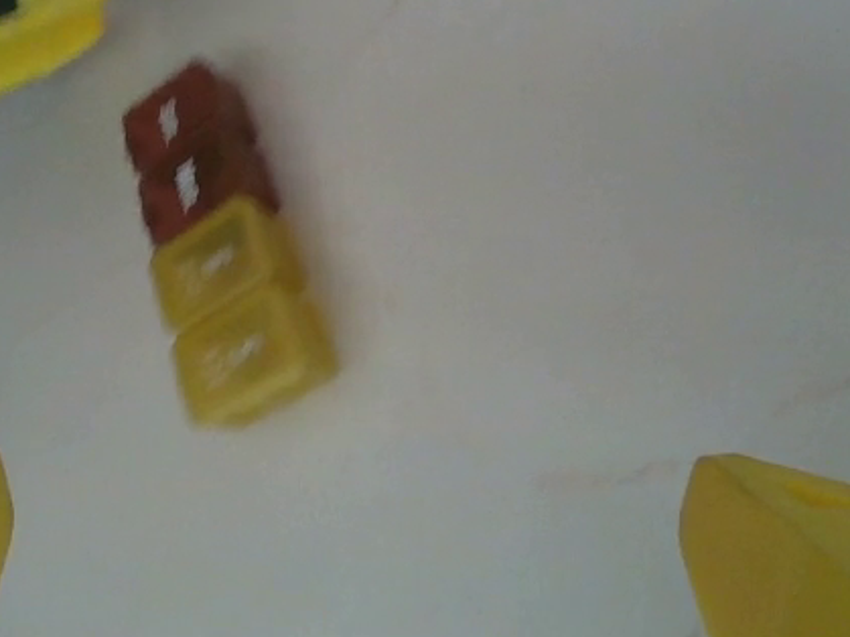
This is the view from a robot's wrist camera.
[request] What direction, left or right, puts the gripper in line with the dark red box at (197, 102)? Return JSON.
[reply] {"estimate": "left"}
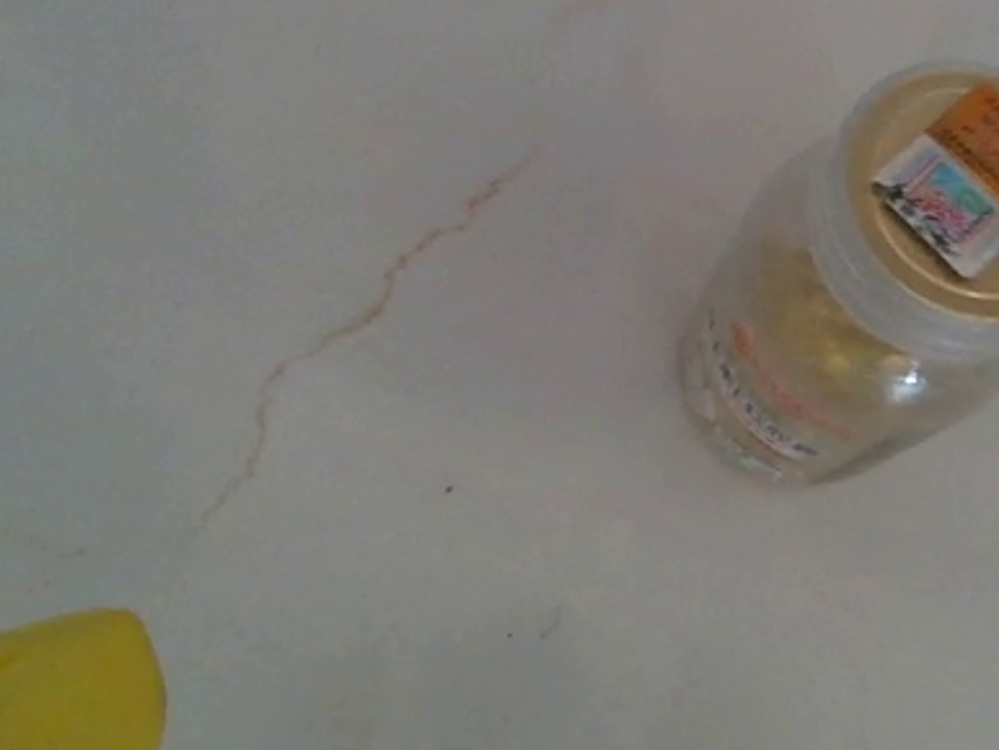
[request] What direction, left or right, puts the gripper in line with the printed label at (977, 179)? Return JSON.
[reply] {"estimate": "right"}
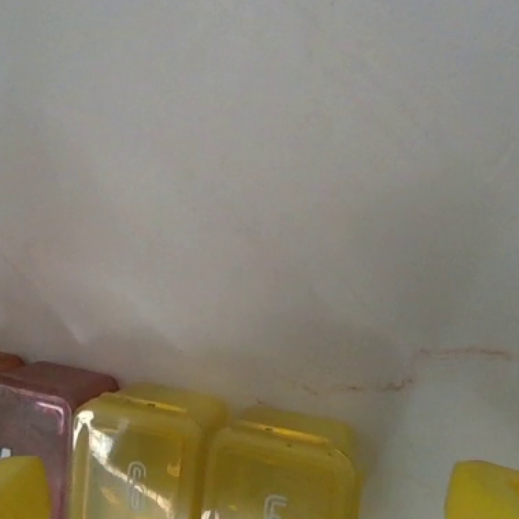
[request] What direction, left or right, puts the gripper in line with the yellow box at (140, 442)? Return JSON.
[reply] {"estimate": "left"}
